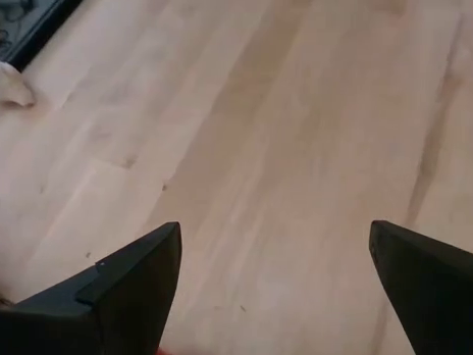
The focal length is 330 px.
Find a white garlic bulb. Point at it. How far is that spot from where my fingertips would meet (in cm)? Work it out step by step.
Where the fingertips would meet: pixel (274, 240), depth: about 11.0 cm
White garlic bulb: pixel (1, 84), depth: about 38.2 cm
Forward = object depth - fingertip depth = 38.2 - 11.0 = 27.2 cm
Right of the fingertips: about -29.2 cm
Down from the fingertips: about -13.4 cm
Total distance = sqrt(forward^2 + right^2 + down^2) = sqrt(27.2^2 + (-29.2)^2 + (-13.4)^2) = 42.1 cm
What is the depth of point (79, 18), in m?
0.464
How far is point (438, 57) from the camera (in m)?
0.279
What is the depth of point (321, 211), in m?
0.243
